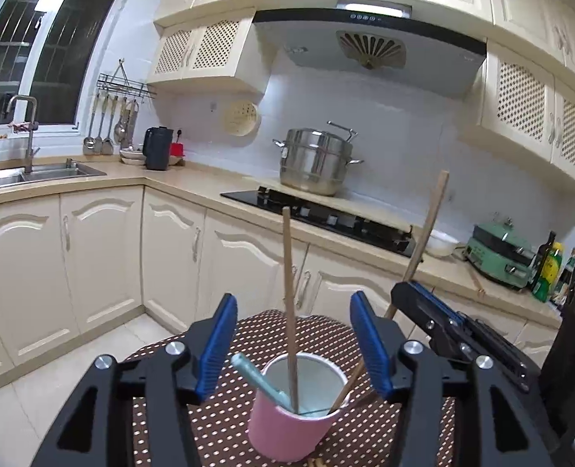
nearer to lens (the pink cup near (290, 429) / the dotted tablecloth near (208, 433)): the pink cup
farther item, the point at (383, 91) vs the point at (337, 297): the point at (383, 91)
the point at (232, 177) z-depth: 143cm
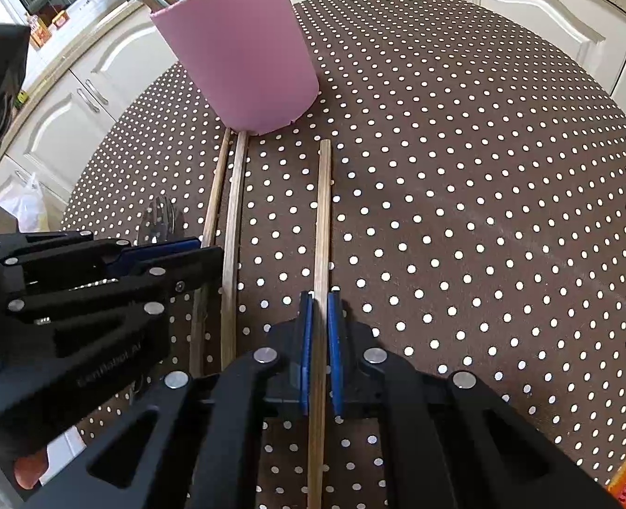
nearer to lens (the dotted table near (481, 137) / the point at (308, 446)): the point at (308, 446)
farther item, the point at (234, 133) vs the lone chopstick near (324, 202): the point at (234, 133)
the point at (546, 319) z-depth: 10cm
